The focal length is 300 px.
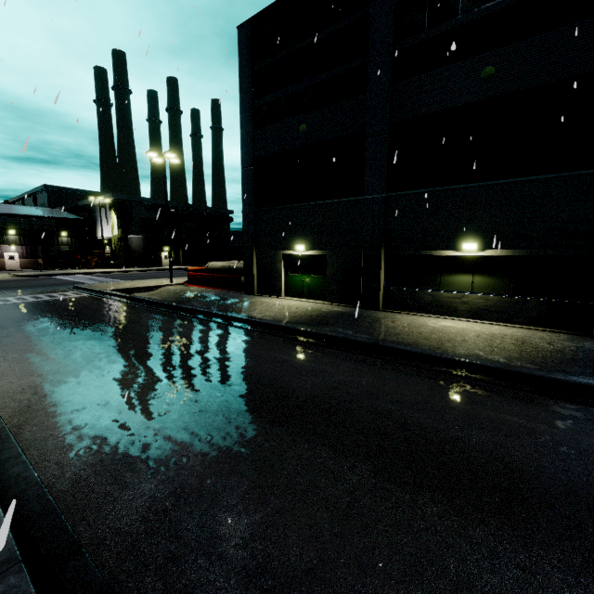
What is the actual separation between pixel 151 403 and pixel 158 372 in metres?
1.51

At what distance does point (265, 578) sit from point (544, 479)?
3.54 metres

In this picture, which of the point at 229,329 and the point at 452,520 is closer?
the point at 452,520

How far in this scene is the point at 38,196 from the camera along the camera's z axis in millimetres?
64500

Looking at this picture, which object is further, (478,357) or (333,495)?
(478,357)

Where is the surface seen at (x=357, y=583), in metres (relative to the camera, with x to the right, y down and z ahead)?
(0.52, 2.44, 2.54)

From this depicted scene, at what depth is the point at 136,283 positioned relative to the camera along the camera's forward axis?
23.7 meters

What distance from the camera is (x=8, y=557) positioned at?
8.07 ft

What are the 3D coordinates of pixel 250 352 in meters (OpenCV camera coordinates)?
(-1.32, 1.55, 8.35)

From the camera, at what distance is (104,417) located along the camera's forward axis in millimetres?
5070

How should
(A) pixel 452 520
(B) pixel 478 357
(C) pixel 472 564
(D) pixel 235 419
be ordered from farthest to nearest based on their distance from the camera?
(B) pixel 478 357
(D) pixel 235 419
(A) pixel 452 520
(C) pixel 472 564

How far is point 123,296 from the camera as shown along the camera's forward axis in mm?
17297

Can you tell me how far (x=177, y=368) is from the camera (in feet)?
23.7

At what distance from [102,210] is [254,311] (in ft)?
145

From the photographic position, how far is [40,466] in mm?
3908

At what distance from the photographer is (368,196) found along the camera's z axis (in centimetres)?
1323

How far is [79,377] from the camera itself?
668 centimetres

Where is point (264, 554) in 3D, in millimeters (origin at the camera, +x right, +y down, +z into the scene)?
(-299, 2405, 2773)

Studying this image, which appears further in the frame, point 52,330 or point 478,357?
point 52,330

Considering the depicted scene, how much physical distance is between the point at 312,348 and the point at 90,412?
5373 mm

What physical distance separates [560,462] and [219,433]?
4779 mm

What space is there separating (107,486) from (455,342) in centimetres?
935

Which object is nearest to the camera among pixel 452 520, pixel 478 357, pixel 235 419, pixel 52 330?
pixel 452 520
